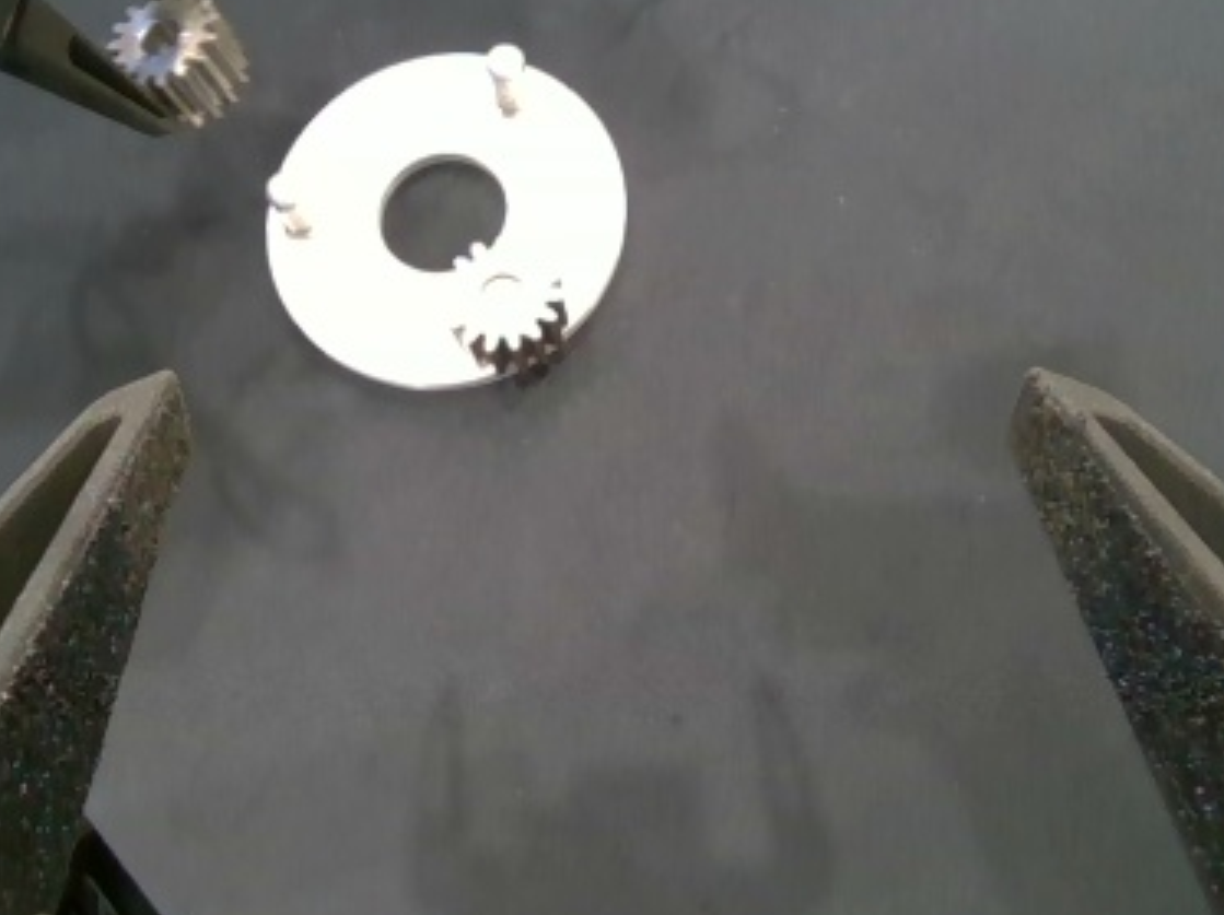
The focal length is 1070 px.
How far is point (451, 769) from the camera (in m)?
0.357
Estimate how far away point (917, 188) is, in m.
0.384
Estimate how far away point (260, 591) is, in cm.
38.1
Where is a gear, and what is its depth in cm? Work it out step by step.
Pixel: (175, 47)
Opposite edges: (147, 90), (219, 18)
Apparent span = √((219 - 147)² + (90 - 18)²) = 102 px
True span ≈ 3.5 cm
Depth = focal length · true span / apparent span = 1070 · 3.5 / 102 = 36.7 cm
